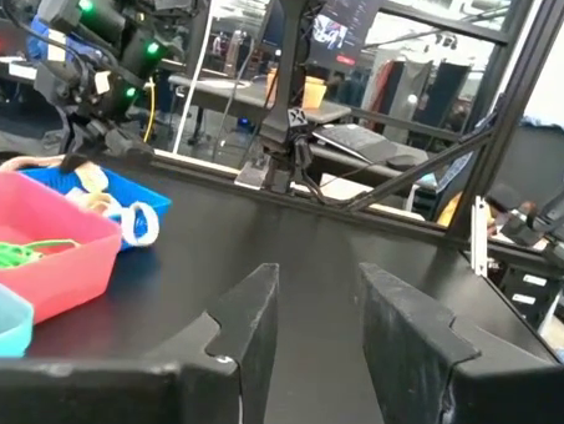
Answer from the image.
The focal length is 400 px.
Input: Which of the point at <436, 281> or the point at <330, 322> is the shorter distance from the camera?
Output: point at <330, 322>
Input: How far into the scene is the point at <504, 69>, counting from the camera (cm)? Digits only.
Output: 325.9
Input: Say the depth of the point at <74, 342>. Report lengths in cm. Digits only.
Output: 32.9
Input: In the actual world, the point at <504, 69> is how far from the point at <330, 322> (cm)? Digits only.
Output: 355.9
Input: Between the point at <330, 46> and the point at <147, 84>, which is nearer the lens?
Output: point at <147, 84>
Input: what depth is the point at <366, 168> at
Report lengths in cm. Digits only.
Output: 101.9
